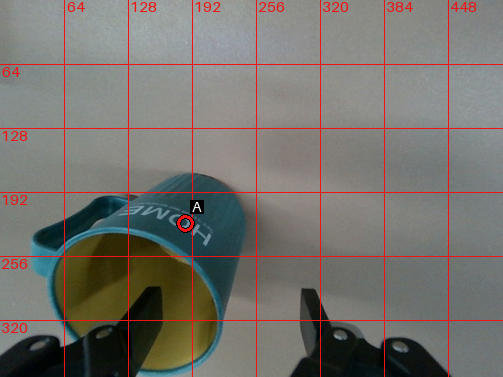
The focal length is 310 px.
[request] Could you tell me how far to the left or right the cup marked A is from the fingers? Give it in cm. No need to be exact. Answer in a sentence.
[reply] To line the gripper up with the cup marked A, it needs to move 2 centimeters to the left.
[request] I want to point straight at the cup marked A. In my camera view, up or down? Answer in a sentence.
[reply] In image space, the end effector points at the cup marked A after moving up.
